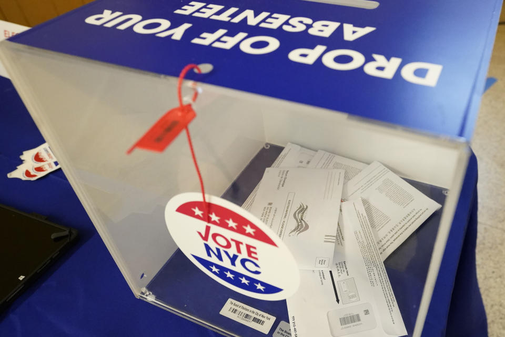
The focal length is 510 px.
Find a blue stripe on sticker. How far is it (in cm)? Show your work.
Pixel: (238, 278)
Edges: (191, 255), (278, 292)
Apparent size = √((278 - 191)² + (292 - 255)²) = 95 px
True size ≈ 6.6 cm
Depth = focal length · true size / apparent size = 510 · 6.6 / 95 = 35.4 cm
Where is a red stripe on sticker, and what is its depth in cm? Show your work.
Pixel: (225, 220)
Edges: (182, 204), (276, 245)
Apparent size = √((276 - 182)² + (245 - 204)²) = 103 px
True size ≈ 6.4 cm
Depth = focal length · true size / apparent size = 510 · 6.4 / 103 = 31.7 cm
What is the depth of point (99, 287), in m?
0.42
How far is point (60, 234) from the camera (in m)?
0.44
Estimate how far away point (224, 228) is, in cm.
32.7
